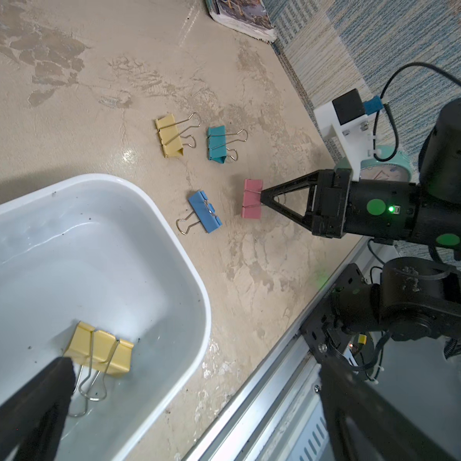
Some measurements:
(1) When the storage box at pixel 22,259 is dragged toward the photo's centre, which side of it leads, right or left? Format: JSON
Solution: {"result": "right"}
(2) Hand placement for shoving the yellow binder clip at pixel 102,351 toward the gripper: right or left side of it, from the camera's view? Format: JSON
Solution: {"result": "left"}
(3) Which direction, right or left, would a camera pan that heads away from the yellow binder clip at pixel 102,351? Format: JSON
Solution: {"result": "right"}
